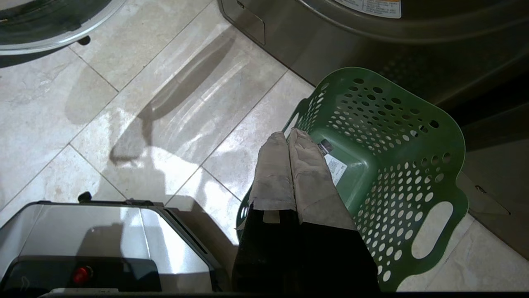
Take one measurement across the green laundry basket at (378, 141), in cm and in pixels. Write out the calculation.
Real span ≈ 31.6 cm
Edges: (335, 71), (445, 249)
Span in pixels = √((445 − 335)² + (249 − 71)²) = 209 px
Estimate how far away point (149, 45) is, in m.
0.809
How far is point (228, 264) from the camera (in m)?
0.697
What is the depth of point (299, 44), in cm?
63.7
